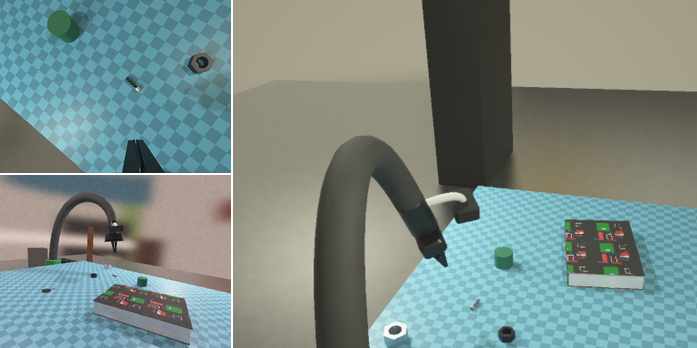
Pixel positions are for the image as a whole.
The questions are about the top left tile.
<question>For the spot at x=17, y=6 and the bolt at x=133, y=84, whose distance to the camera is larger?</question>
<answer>The spot at x=17, y=6 is the farther one.</answer>
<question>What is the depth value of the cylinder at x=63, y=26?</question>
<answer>It's roughly 19.9 cm from the lens.</answer>
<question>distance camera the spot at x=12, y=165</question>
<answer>Depth: 107.6 cm.</answer>
